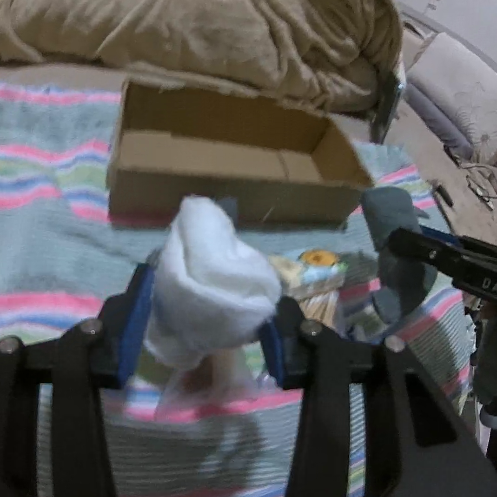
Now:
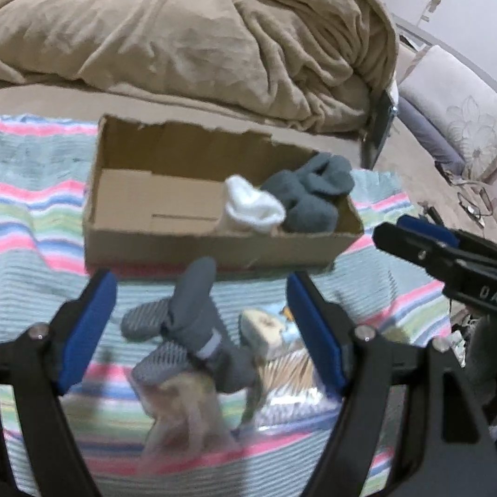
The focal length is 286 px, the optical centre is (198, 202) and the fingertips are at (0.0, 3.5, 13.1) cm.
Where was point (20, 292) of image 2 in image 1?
[44, 240]
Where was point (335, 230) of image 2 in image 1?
[346, 180]
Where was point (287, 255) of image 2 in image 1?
[301, 209]
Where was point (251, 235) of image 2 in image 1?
[269, 179]
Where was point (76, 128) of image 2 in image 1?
[98, 96]
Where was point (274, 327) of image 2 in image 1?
[293, 268]
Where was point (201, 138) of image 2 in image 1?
[217, 102]
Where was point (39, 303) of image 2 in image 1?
[64, 249]
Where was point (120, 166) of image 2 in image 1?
[141, 127]
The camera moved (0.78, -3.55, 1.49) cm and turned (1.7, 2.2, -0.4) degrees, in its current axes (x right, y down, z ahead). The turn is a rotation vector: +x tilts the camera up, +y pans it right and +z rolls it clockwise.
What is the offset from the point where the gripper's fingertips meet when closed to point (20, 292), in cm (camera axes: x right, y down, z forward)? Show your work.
Match in image 1: (44, 240)
Lens distortion: too large to triangulate
Depth ≈ 17.4 cm
Right of the camera ≈ -13.2 cm
Down from the camera ≈ 6.6 cm
Offset = (right, down, depth) - fingertips = (-13.2, 6.6, 17.4) - (0.0, 3.5, 13.1) = (-13.2, 3.1, 4.3) cm
Between the fingers? no
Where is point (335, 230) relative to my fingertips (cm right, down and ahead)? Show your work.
Match in image 1: (346, 180)
Lens distortion: too large to triangulate
Depth ≈ 28.6 cm
Right of the camera ≈ 15.0 cm
Down from the camera ≈ 3.1 cm
Offset = (right, down, depth) - fingertips = (15.0, 3.1, 28.6) - (0.0, 3.5, 13.1) = (15.0, -0.4, 15.5) cm
Between the fingers? no
